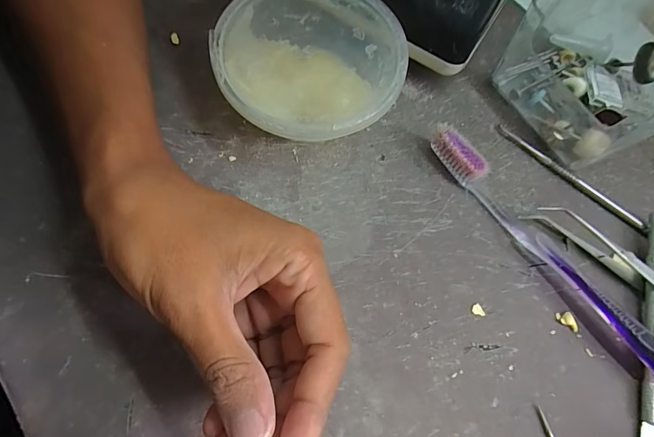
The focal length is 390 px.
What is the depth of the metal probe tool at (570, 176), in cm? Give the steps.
Edge pixels: (496, 127), (647, 232)
Actual size across the view: about 11.4 cm
Size in pixels = sqrt((647 - 496)^2 + (232 - 127)^2) = 184 px
Distance from the camera = focal length * actual size / size in pixels = 390 * 11.4 / 184 = 24.2 cm
